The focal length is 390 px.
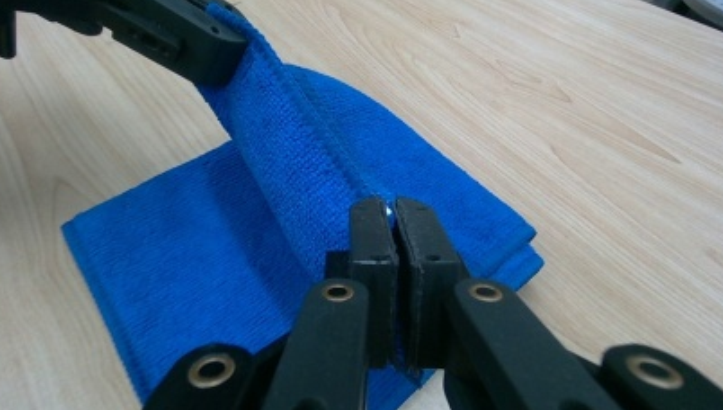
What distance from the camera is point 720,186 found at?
225 millimetres

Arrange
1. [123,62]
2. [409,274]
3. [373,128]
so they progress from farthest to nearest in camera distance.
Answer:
[123,62]
[373,128]
[409,274]

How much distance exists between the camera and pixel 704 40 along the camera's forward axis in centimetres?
32.2

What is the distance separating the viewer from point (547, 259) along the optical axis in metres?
0.19

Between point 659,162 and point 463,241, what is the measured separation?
15.3cm

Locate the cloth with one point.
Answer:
[333,169]

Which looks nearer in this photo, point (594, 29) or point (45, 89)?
point (45, 89)

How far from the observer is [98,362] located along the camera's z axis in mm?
150

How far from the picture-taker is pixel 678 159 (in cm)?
23.7

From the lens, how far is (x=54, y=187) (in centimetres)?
20.0

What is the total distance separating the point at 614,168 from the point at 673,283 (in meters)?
0.07

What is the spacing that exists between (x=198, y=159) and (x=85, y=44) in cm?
16.7

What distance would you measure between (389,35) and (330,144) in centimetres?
22.0

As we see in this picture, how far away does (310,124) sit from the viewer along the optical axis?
129 millimetres

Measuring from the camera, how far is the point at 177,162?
0.705ft

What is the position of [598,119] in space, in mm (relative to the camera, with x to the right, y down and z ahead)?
(153, -56, 255)

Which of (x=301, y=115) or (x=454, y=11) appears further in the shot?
(x=454, y=11)

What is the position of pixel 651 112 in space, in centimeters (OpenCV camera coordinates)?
(19.4, -6.2, 26.2)
